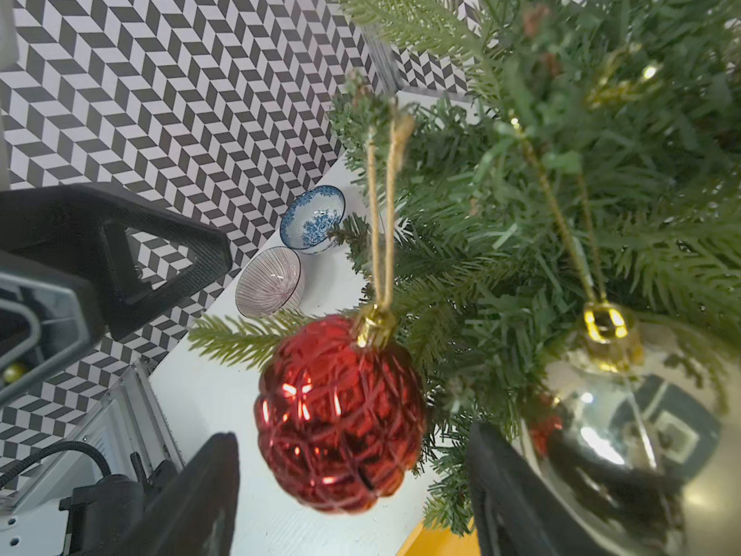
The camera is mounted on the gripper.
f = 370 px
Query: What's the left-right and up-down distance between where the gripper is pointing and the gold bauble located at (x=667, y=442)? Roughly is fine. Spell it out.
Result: seven centimetres right; one centimetre up
